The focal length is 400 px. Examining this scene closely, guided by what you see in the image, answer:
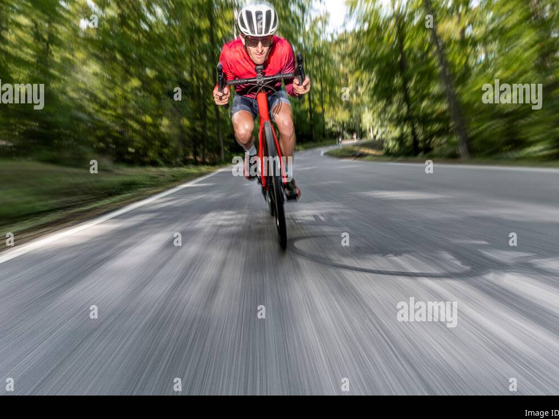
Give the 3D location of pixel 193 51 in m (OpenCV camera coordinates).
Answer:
(-6.16, -11.29, 28.05)

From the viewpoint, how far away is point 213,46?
95.6 ft

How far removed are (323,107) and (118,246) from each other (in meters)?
63.0

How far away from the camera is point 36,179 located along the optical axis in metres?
8.86

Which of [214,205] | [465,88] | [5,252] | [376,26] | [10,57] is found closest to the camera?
[5,252]

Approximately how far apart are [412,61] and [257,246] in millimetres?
25993

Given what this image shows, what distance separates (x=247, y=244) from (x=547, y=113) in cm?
1691

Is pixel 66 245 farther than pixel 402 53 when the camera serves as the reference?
No

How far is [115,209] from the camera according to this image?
7.21 metres

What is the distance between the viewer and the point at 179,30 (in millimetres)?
24669

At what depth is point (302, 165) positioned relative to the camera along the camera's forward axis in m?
20.7

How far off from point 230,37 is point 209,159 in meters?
9.54

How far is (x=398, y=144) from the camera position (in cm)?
2900

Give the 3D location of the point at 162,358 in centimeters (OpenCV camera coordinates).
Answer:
(-55, 70, 190)

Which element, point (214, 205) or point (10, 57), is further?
point (10, 57)

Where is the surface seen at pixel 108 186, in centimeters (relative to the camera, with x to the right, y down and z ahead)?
(-463, -62, 1069)

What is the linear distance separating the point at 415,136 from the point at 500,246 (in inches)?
995

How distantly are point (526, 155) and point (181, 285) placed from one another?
17.3 meters

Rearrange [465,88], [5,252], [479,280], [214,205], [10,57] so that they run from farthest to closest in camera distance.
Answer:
[465,88], [10,57], [214,205], [5,252], [479,280]

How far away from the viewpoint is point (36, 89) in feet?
35.8

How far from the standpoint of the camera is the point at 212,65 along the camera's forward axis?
29872 millimetres

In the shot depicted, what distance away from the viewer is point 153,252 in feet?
13.0

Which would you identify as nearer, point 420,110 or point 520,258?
point 520,258
